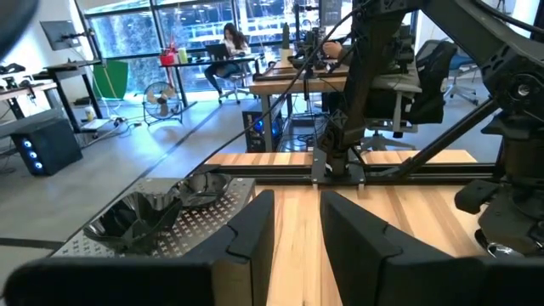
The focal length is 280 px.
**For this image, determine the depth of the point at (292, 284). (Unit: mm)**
428 millimetres

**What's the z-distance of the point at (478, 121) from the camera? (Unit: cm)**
55.1 centimetres

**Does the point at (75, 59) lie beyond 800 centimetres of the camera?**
no

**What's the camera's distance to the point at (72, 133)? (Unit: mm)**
2973 millimetres

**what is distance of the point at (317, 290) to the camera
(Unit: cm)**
41.5 centimetres

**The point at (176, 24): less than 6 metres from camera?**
yes

